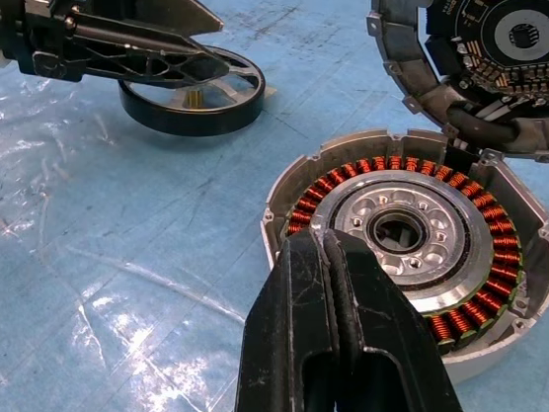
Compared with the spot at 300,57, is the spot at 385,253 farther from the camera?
no
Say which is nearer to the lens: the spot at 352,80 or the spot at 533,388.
the spot at 533,388
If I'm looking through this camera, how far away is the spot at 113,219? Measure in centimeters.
20.0 centimetres
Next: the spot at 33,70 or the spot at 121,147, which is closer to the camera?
the spot at 33,70
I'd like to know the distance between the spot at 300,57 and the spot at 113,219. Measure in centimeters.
17.1 centimetres
